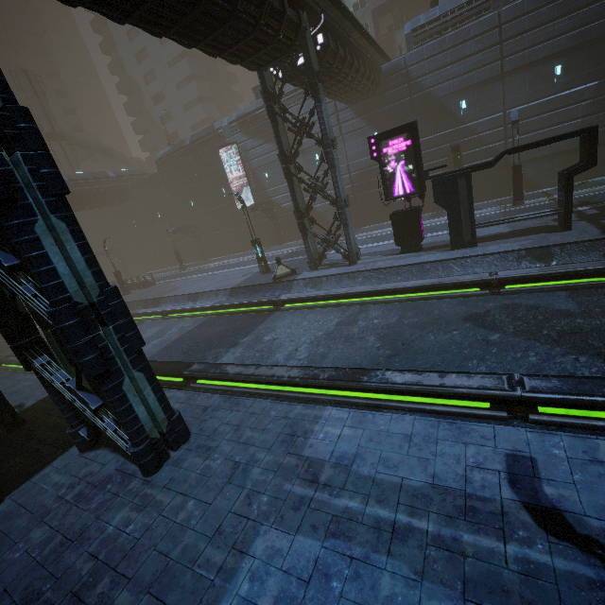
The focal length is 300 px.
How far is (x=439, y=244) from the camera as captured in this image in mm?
16203

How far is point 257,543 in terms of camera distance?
4270mm

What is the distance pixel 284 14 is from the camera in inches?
446

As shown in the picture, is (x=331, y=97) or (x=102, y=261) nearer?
(x=331, y=97)

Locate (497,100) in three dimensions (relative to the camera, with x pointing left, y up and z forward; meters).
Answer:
(-13.98, 14.45, 21.66)

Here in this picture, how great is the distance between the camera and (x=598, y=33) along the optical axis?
1831 cm

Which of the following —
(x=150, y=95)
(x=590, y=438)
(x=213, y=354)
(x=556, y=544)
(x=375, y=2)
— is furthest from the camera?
(x=150, y=95)

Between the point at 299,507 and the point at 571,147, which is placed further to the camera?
the point at 571,147

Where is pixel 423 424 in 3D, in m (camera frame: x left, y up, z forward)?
(-2.16, -2.18, 5.39)

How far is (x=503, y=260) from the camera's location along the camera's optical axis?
12539mm

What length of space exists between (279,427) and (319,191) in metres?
13.2

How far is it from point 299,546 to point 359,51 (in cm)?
2418

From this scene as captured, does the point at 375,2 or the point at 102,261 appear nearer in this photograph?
the point at 375,2

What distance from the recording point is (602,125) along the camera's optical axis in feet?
64.9

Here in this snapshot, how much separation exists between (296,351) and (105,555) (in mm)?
7799

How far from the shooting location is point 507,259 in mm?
12477

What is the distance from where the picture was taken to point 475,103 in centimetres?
2227

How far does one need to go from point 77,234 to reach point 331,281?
41.1ft

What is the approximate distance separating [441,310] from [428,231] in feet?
33.4

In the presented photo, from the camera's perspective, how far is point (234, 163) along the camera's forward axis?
32656mm

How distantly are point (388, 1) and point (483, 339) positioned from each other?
4151 centimetres

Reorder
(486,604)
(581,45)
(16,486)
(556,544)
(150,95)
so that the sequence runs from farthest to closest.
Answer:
(150,95) → (581,45) → (16,486) → (556,544) → (486,604)

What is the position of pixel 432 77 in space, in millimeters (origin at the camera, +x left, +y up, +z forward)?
(-9695, 16746, 22562)
